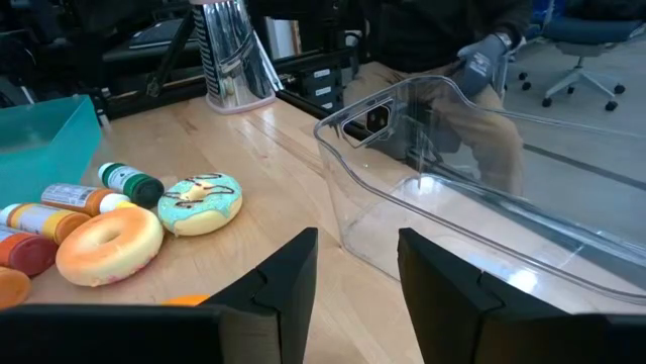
How much approach distance remains between the fingertips and the donut near [200, 203]? (Unit: centimeters) 19.7
lateral offset of the donut near [200, 203] from the gripper fingers? (Unit: centimeters) Positive means left. 13.4
